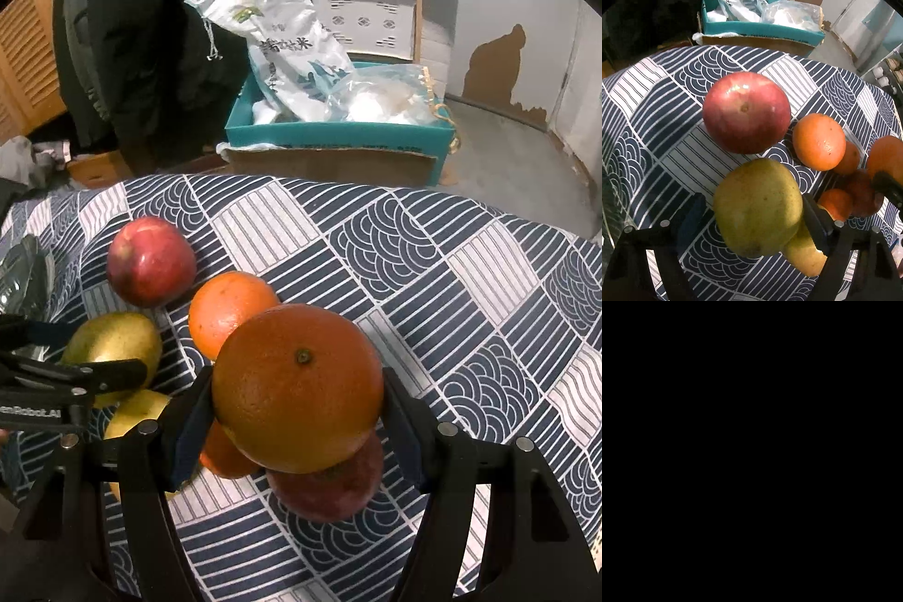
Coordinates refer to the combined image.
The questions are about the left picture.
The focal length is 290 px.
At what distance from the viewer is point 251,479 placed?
164 millimetres

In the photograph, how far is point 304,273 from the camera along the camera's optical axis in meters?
0.227

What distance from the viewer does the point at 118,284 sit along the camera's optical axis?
0.179m

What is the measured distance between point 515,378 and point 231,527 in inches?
9.31

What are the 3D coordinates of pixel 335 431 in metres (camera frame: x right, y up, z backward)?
(0.012, -0.043, -0.087)

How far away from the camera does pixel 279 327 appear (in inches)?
3.94

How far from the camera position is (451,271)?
0.210 meters

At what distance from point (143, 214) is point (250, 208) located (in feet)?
0.400

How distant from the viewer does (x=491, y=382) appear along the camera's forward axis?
175mm

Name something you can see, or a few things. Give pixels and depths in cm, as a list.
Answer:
- pear (116, 343): 15.2 cm
- dark red apple (324, 491): 11.5 cm
- teal cardboard box (338, 135): 35.7 cm
- blue-and-white patterned tablecloth (472, 297): 20.2 cm

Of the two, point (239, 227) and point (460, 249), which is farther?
point (239, 227)

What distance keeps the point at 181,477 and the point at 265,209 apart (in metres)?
0.218

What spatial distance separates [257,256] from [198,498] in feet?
0.641

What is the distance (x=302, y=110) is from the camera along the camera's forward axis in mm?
385

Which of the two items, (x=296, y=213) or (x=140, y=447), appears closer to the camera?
(x=140, y=447)

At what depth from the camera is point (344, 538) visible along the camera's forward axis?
13.8cm

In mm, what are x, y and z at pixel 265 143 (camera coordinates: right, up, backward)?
(-53, 236, -379)
